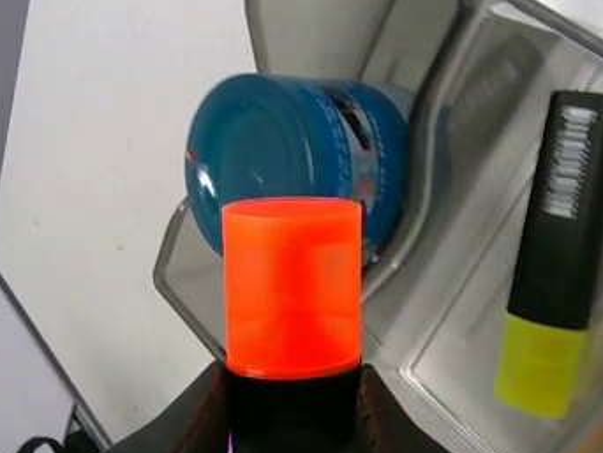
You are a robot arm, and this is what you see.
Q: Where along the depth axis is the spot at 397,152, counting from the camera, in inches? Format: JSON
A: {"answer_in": 9.3}
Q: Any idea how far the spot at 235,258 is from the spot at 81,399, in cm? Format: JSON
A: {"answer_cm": 41.1}
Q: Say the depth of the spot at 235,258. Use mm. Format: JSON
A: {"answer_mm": 133}
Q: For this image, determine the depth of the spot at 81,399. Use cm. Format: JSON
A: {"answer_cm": 49.7}
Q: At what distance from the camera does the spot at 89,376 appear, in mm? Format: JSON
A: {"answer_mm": 480}
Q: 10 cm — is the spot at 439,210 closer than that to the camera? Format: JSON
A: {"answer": false}
